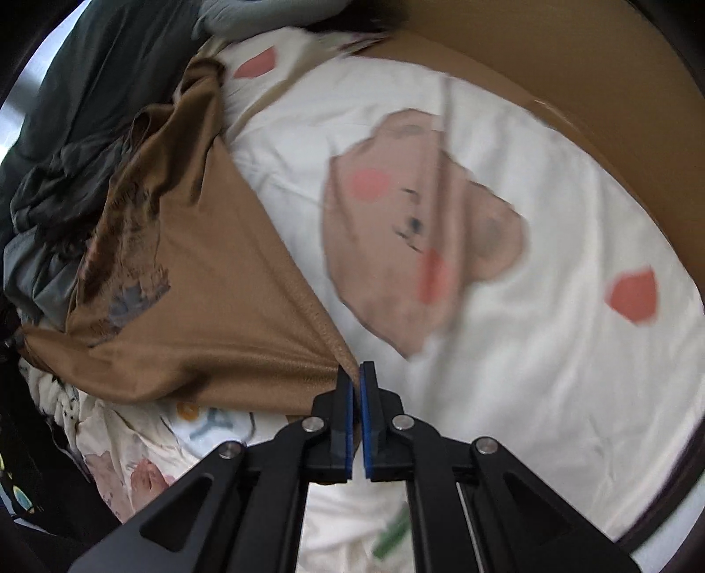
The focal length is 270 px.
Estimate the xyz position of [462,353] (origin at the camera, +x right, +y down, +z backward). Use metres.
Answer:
(0.065, 0.034, -0.154)

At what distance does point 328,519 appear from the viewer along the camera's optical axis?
0.14 meters

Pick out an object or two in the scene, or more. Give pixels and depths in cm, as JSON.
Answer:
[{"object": "brown T-shirt", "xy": [211, 318], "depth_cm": 17.8}]

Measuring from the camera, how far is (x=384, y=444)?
7.3 centimetres

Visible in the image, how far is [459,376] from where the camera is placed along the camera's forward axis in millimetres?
151

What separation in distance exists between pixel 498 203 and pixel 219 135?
0.982 ft

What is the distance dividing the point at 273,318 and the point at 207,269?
0.09 metres

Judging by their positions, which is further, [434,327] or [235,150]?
[235,150]

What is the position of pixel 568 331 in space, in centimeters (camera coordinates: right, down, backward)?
(14.4, 2.3, -14.1)

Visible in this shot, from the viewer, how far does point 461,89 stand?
0.20 m

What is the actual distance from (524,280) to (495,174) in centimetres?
8.6

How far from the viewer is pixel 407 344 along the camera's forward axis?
16.4 cm

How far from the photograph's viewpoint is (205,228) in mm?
212

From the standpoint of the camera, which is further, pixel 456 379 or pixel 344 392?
pixel 456 379

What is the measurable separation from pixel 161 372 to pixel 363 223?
0.19 meters

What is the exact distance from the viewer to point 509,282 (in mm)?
158

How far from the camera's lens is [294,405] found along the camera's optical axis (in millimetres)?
150

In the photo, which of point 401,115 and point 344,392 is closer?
point 344,392
